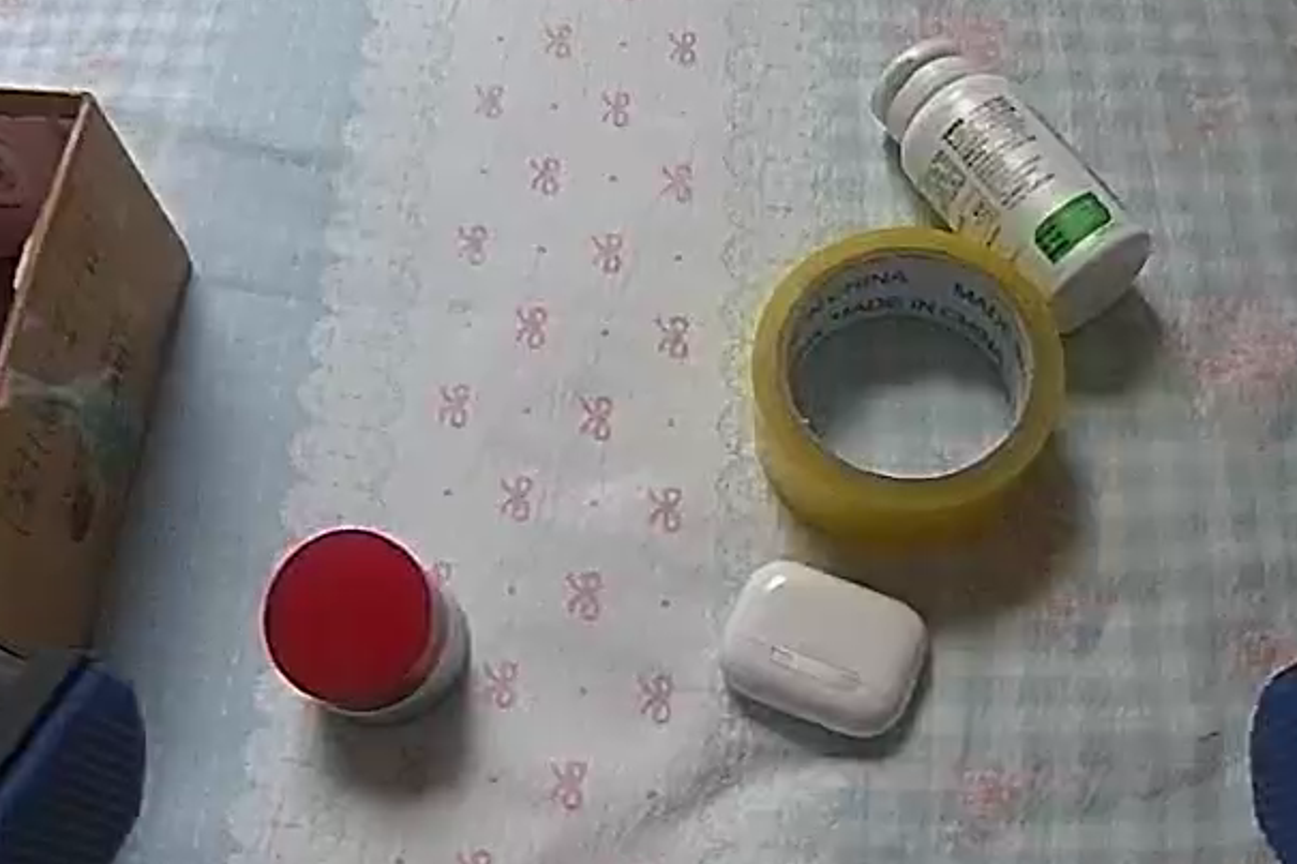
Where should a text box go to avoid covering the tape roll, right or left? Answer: left
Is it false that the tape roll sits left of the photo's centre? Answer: yes
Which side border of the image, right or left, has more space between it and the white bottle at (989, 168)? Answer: left
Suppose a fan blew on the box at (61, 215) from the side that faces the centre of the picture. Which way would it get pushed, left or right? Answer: left
